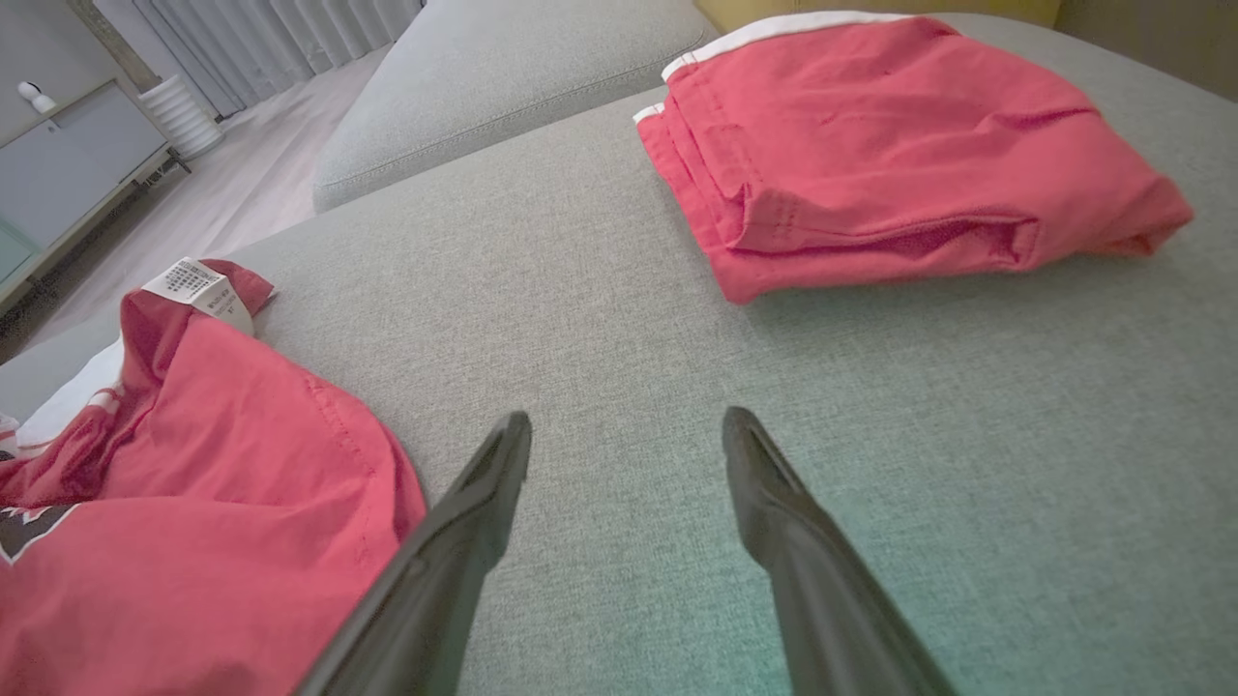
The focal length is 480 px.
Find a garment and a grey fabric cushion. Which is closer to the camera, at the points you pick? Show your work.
Garment: pixel (874, 153), depth ~ 18.2 cm
Grey fabric cushion: pixel (496, 66), depth ~ 57.5 cm
Comparison: 18.2 < 57.5
Closer to the camera: garment
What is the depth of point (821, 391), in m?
0.16
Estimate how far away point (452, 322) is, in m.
0.23
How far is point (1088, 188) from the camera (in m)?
0.14
